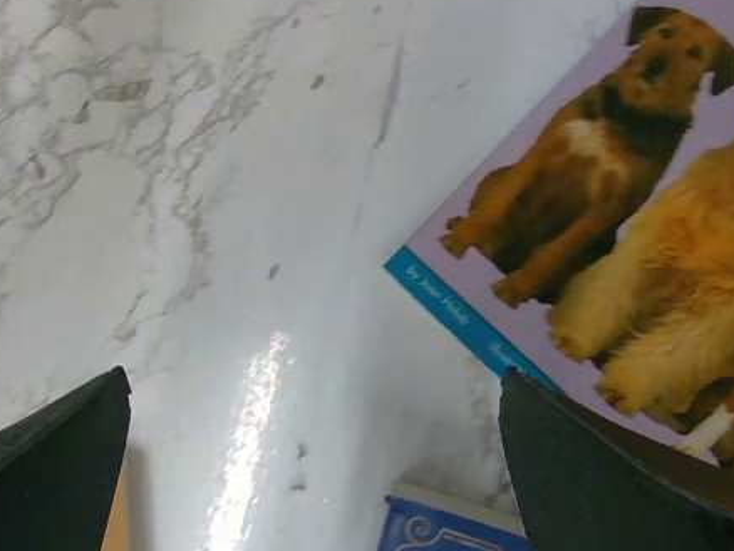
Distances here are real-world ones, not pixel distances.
Input: How far is the spot at (x=104, y=231) away from the spot at (x=682, y=442)?
Output: approx. 232 mm
Input: What's the as-the-crow-flies distance from the spot at (x=498, y=252) to the spot at (x=667, y=469)?
Output: approx. 153 mm
Input: If I drew a straight line from the spot at (x=515, y=67) to the spot at (x=295, y=257), how long would it be?
Output: approx. 110 mm
Input: i need the depth for the spot at (x=667, y=469)
Output: approx. 91 mm
